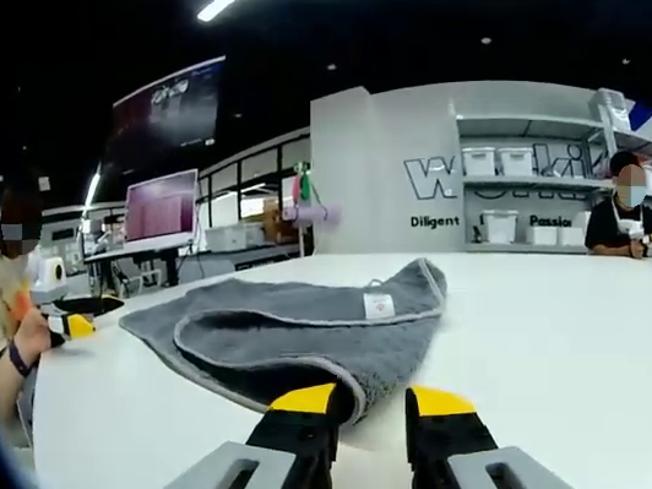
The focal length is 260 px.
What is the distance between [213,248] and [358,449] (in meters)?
2.727

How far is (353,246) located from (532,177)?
6.495ft

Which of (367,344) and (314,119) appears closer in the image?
(367,344)

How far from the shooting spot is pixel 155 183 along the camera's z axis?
0.824 metres

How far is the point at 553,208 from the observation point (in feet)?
6.170

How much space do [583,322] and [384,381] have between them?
0.873 feet

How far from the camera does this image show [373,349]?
0.660 feet

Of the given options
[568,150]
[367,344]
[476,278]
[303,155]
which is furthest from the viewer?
[303,155]

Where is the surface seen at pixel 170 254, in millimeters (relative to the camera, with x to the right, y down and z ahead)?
(-604, 21, 879)

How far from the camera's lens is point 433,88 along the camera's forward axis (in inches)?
96.72

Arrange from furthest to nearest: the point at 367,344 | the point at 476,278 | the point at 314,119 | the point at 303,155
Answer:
the point at 303,155, the point at 314,119, the point at 476,278, the point at 367,344

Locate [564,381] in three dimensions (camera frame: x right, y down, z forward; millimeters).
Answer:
(170, 97, 108)

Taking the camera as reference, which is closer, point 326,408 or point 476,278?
point 326,408

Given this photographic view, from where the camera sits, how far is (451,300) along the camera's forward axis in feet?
1.149

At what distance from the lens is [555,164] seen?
5.980 feet

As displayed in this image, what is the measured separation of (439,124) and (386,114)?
2.058 feet

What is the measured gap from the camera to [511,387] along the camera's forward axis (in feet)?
0.416

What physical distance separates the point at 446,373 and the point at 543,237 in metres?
2.206

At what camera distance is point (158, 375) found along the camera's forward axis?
189 millimetres

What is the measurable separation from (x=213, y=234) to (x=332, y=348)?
263.0 cm

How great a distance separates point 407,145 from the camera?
2669 millimetres

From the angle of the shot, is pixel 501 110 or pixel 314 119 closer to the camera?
pixel 501 110

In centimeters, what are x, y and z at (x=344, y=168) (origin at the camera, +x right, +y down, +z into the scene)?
(19.7, -86.8, 287.8)
